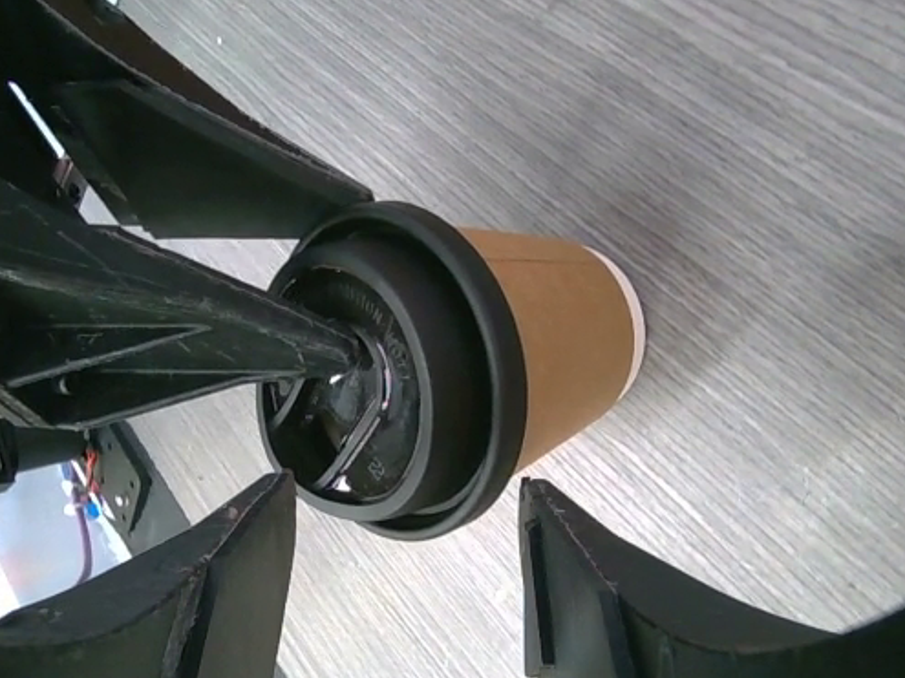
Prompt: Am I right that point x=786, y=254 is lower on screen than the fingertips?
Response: No

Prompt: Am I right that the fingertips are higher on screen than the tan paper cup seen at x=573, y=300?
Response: No

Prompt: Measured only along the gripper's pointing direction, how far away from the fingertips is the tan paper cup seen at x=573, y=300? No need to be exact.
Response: Roughly 6 cm

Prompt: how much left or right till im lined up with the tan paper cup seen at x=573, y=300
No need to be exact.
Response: 4 cm to the right

